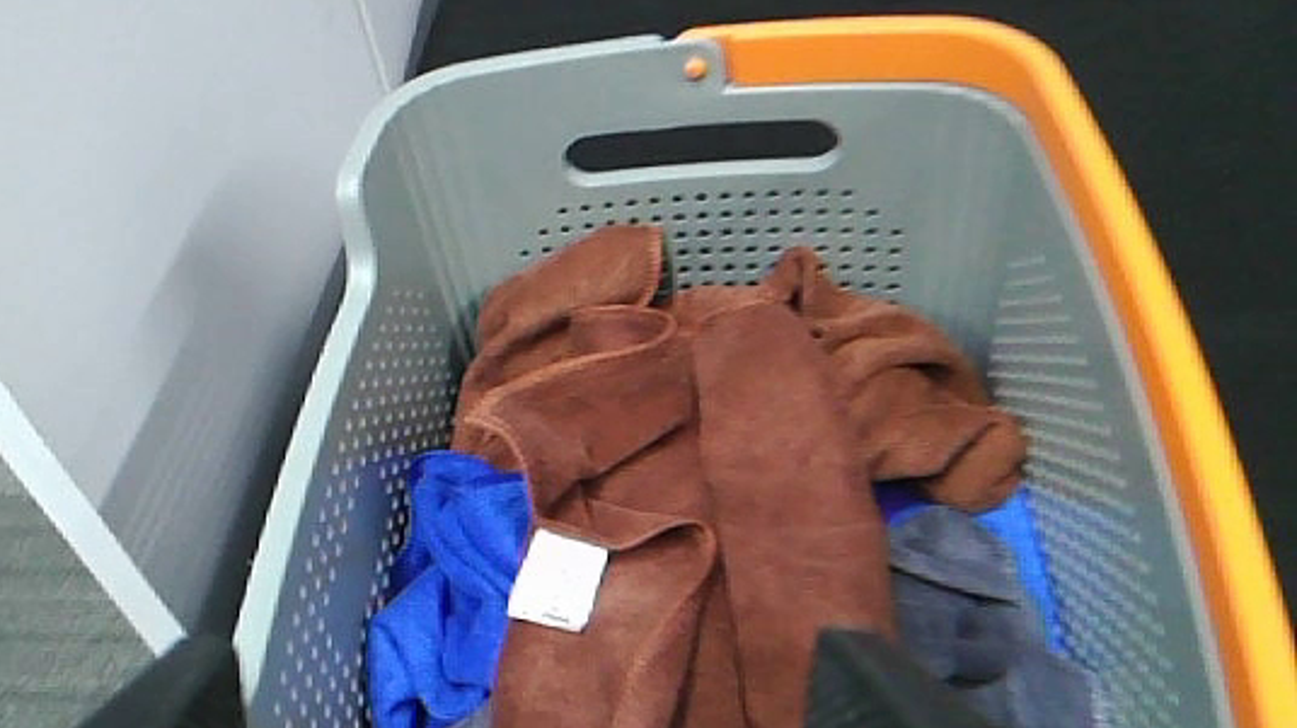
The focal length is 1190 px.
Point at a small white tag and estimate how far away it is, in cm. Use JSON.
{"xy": [555, 584], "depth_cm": 40.5}
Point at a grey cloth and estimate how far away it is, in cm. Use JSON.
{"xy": [959, 608], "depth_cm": 42.8}
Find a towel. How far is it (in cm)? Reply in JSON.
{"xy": [707, 608], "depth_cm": 39.9}
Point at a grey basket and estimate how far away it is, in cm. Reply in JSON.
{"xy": [475, 172], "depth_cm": 52.1}
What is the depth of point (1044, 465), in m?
0.452
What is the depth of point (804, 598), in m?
0.420
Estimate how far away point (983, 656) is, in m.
0.404
